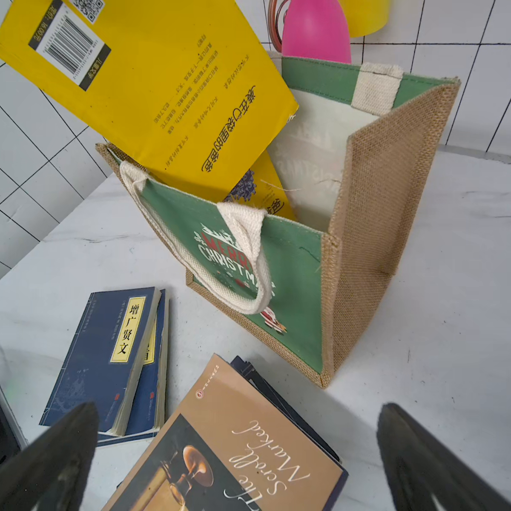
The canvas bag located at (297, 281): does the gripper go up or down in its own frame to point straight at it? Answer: Down.
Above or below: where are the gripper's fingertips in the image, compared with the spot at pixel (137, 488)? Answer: Above.
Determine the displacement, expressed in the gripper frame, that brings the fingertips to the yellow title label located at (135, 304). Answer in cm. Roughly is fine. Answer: Left: 16 centimeters, down: 17 centimeters, forward: 29 centimeters.
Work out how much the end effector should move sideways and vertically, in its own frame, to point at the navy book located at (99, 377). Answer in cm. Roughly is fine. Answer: Left: 19 centimeters, down: 22 centimeters.
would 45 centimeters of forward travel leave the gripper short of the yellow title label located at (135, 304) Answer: No.
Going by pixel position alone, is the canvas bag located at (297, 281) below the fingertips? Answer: No.
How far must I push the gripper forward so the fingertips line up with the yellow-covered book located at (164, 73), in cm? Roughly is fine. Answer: 20 centimeters.
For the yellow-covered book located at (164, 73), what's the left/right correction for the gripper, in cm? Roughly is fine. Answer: Left: 6 centimeters.
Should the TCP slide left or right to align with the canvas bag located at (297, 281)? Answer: Right.
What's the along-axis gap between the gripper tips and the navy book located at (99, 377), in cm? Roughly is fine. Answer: 21 centimeters.
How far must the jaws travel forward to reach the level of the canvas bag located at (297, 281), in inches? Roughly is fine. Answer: 5 inches.
